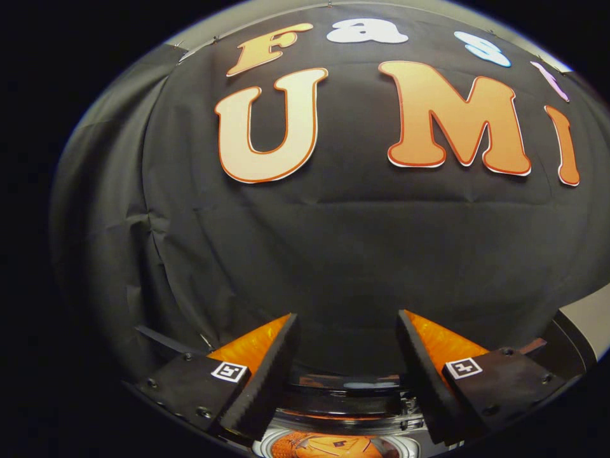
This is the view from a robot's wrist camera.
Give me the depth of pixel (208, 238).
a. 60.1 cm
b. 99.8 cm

a

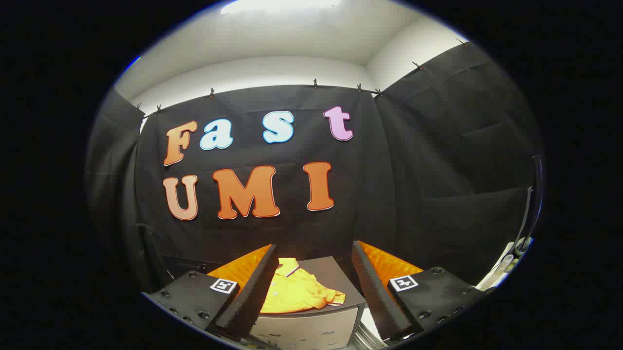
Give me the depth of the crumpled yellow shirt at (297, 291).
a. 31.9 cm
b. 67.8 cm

a

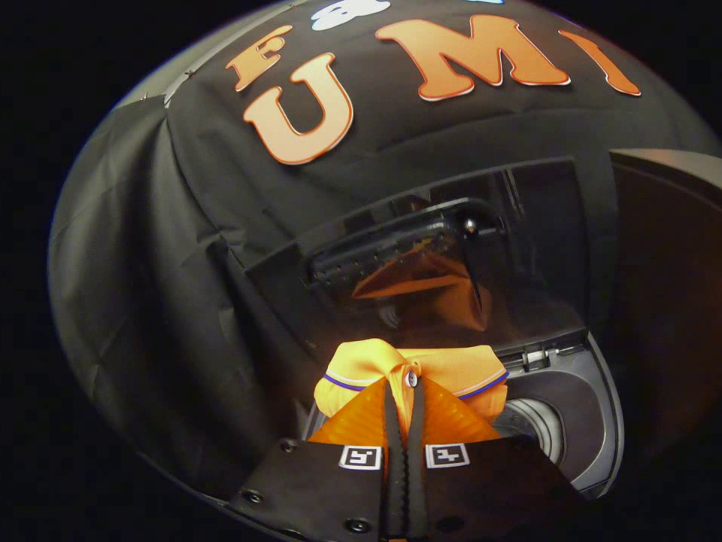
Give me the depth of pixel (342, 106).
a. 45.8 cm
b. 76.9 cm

a

